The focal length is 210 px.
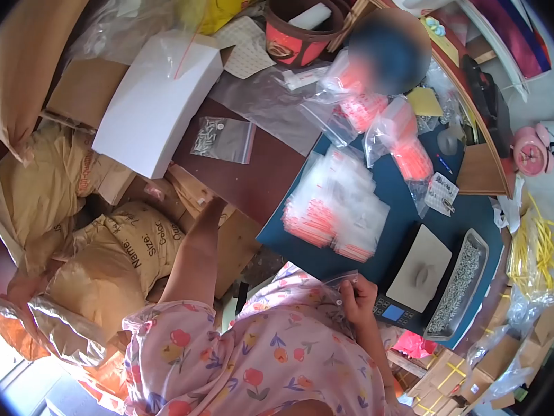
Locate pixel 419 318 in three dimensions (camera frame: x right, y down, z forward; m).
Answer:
(0.350, 0.269, 0.384)

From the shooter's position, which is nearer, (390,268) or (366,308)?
(366,308)

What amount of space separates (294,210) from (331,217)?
60 millimetres

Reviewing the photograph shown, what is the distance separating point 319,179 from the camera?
342mm

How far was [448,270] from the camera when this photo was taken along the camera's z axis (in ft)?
1.290

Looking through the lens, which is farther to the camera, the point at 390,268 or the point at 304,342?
the point at 390,268

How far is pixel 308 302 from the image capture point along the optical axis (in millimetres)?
428

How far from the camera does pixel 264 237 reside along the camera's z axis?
34.1 centimetres

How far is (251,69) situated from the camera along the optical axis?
0.313m

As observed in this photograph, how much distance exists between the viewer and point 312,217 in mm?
333

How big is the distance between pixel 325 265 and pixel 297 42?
0.371m

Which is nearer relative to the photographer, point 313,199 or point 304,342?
point 304,342

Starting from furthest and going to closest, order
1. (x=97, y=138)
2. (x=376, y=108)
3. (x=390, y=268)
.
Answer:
(x=390, y=268), (x=376, y=108), (x=97, y=138)

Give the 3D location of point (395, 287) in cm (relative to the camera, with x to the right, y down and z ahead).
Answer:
(22.8, 15.2, 34.3)

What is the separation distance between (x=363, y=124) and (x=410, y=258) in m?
0.269

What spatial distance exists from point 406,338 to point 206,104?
1.018 m

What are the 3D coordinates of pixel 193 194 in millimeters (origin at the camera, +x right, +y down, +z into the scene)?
(-282, -46, 684)

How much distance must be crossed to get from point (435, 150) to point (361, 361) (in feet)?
1.537

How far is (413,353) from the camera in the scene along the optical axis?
58.6 cm

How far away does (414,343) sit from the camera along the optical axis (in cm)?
57.0

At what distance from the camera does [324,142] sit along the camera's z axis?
0.343 meters

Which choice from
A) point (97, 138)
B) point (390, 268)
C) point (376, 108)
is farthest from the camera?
point (390, 268)

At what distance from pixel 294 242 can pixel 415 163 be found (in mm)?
279
